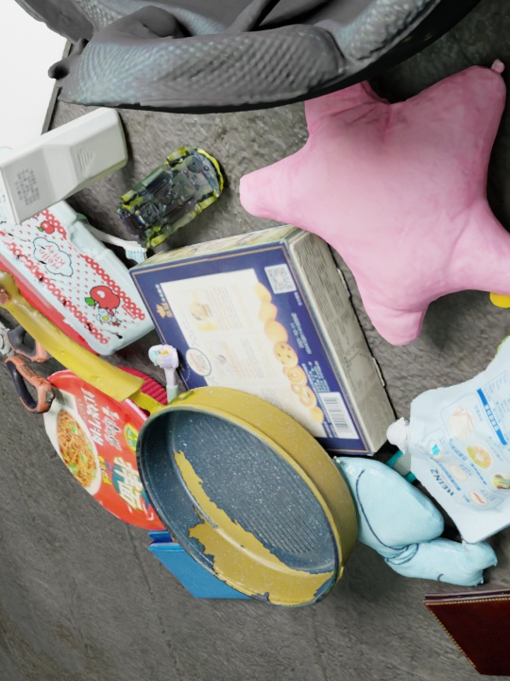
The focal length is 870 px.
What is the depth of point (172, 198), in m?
0.656
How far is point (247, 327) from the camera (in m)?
0.668
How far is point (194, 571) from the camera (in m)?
0.920
